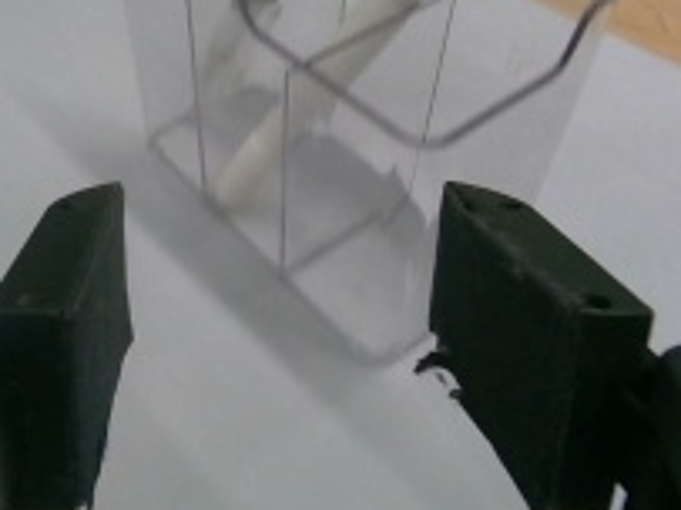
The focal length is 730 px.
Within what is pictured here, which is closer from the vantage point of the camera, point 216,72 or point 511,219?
point 511,219

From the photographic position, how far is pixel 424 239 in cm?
17.7

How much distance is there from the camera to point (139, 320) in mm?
217

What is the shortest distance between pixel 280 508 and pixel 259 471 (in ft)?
0.035

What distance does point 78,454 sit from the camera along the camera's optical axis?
75 millimetres

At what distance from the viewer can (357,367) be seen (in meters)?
0.215

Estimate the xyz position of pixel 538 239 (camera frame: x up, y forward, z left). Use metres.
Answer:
(0.002, 0.090, -0.022)

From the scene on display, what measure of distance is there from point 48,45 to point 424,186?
0.219m

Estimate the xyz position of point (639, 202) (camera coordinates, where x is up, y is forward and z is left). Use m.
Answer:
(0.018, 0.265, -0.099)

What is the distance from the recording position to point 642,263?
24.9 centimetres

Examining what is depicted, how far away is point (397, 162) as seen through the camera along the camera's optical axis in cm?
15.7

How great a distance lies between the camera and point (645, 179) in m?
0.274

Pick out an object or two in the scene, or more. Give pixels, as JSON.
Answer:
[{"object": "holder", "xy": [353, 85]}]

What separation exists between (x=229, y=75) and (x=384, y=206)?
58mm

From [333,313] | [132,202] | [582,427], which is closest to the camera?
[582,427]

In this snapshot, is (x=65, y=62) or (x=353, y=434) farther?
(x=65, y=62)

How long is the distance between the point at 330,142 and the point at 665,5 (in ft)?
0.932

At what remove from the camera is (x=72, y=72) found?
0.960 feet
